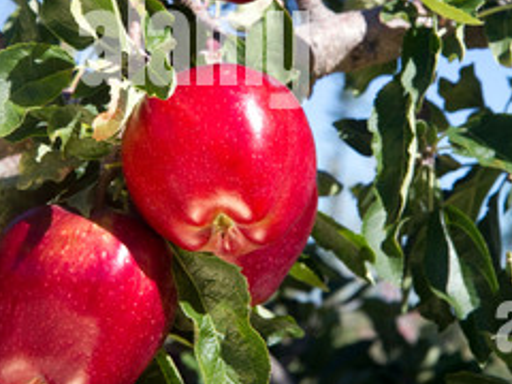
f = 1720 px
**Question:** Can I get the width of the ripe red apple at column 222, row 163? Give it in centimetres.
**Answer:** 8 cm

**Question:** camera to the ripe red apple at column 222, row 163 distance pls
Give it in centimetres.
**Answer:** 65 cm

**Question:** Give me the range from the camera to the green leaf at column 222, row 340. Give it in centimetres.
**Answer:** 65 cm

